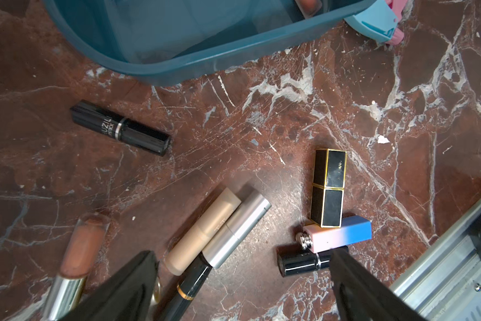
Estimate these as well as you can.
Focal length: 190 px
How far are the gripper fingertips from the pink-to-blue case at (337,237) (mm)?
141 mm.
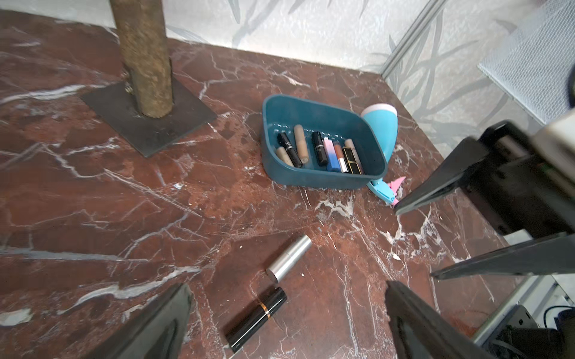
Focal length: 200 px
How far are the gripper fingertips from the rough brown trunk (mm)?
310 mm.
